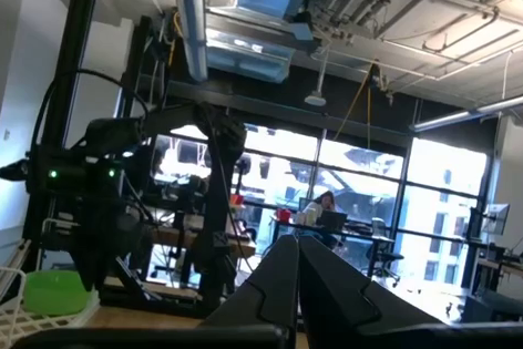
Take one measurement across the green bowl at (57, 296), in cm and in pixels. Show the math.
Real size ≈ 7.8 cm
Opposite edges: (56, 270), (56, 315)
Apparent size = 315 - 270 = 45 px
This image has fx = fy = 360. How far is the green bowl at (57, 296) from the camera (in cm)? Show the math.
Distance = focal length * real size / apparent size = 360 * 7.8 / 45 = 62.4 cm
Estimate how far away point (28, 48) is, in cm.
352.1
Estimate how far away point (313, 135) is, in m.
4.755
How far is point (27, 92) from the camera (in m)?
3.616
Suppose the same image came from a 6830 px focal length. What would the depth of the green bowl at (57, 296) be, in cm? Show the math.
Distance = focal length * real size / apparent size = 6830 * 7.8 / 45 = 1183.9 cm
